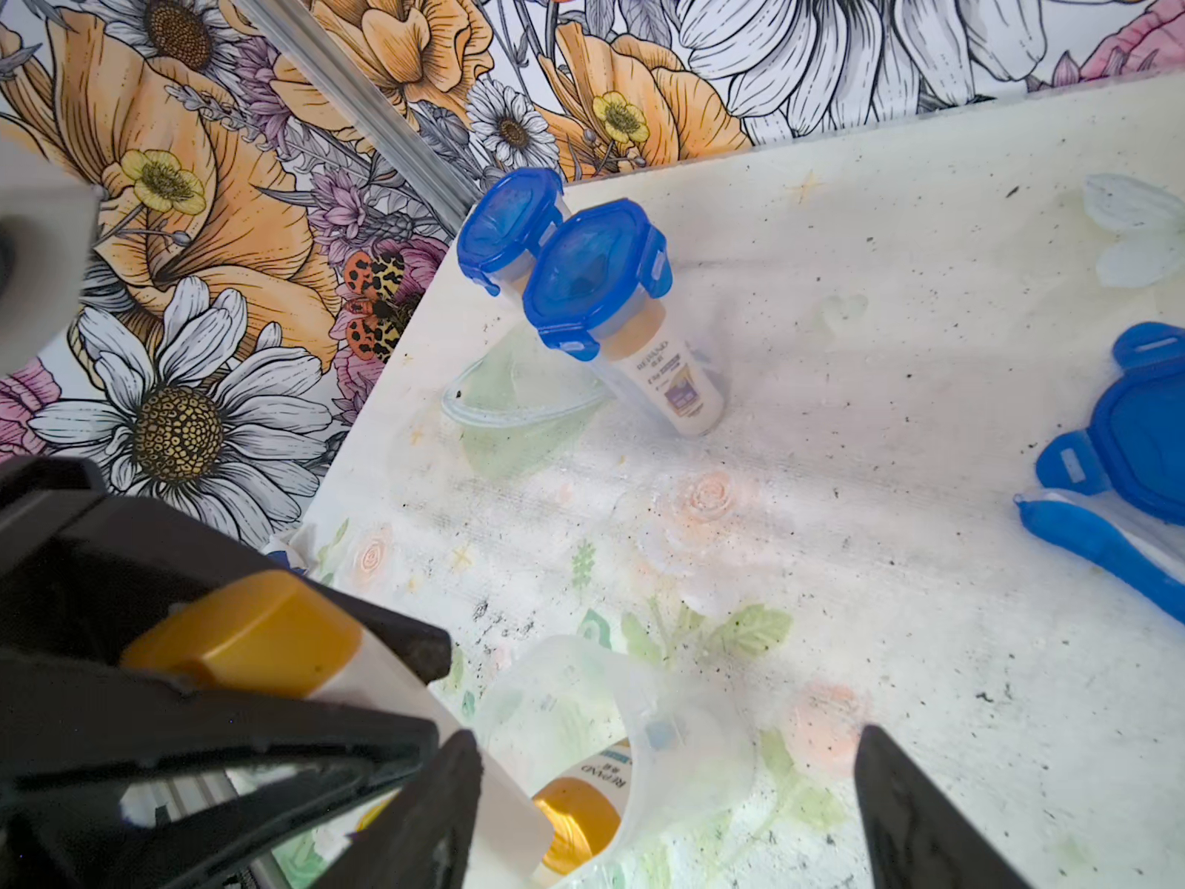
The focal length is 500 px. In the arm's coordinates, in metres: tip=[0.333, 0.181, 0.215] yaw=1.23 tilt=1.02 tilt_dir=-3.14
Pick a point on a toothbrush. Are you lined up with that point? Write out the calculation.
Toothbrush: pixel (1064, 523)
Going straight down, the gripper lands at: (859, 744)
Offset right in the picture ≈ 0.112 m
Offset up in the picture ≈ 0.091 m
Picture right, in the arm's axes = (cos(yaw), sin(yaw)) = (cos(1.23), sin(1.23)) = (0.334, 0.942)
Picture up, in the arm's axes = (-sin(yaw), cos(yaw)) = (-0.942, 0.334)
Move = offset right * picture right + offset up * picture up = 0.112 * (0.334, 0.942) + 0.091 * (-0.942, 0.334) = (-0.048, 0.136) m
Goal = tip + move = (0.333, 0.181) + (-0.048, 0.136) = (0.285, 0.317) m
Length of the move = sqrt((-0.048)^2 + 0.136^2) = 0.144 m
Lined up (within 0.02 m)? 0.144 >= 0.02, so no
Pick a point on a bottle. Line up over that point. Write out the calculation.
Bottle: pixel (600, 310)
Going straight down, the gripper lands at: (859, 744)
Offset right in the picture ≈ -0.076 m
Offset up in the picture ≈ 0.187 m
Picture right, in the arm's axes = (cos(yaw), sin(yaw)) = (cos(1.23), sin(1.23)) = (0.334, 0.942)
Picture up, in the arm's axes = (-sin(yaw), cos(yaw)) = (-0.942, 0.334)
Move = offset right * picture right + offset up * picture up = -0.076 * (0.334, 0.942) + 0.187 * (-0.942, 0.334) = (-0.202, -0.009) m
Goal = tip + move = (0.333, 0.181) + (-0.202, -0.009) = (0.131, 0.172) m
Length of the move = sqrt((-0.202)^2 + (-0.009)^2) = 0.202 m
Lined up already (within 0.02 m)? 0.202 >= 0.02, so no
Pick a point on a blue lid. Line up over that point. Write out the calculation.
Blue lid: pixel (506, 227)
Going straight down, the gripper lands at: (859, 744)
Offset right in the picture ≈ -0.157 m
Offset up in the picture ≈ 0.288 m
Picture right, in the arm's axes = (cos(yaw), sin(yaw)) = (cos(1.23), sin(1.23)) = (0.334, 0.942)
Picture up, in the arm's axes = (-sin(yaw), cos(yaw)) = (-0.942, 0.334)
Move = offset right * picture right + offset up * picture up = -0.157 * (0.334, 0.942) + 0.288 * (-0.942, 0.334) = (-0.324, -0.052) m
Goal = tip + move = (0.333, 0.181) + (-0.324, -0.052) = (0.009, 0.129) m
Length of the move = sqrt((-0.324)^2 + (-0.052)^2) = 0.328 m
Lined up already (within 0.02 m)? 0.328 >= 0.02, so no
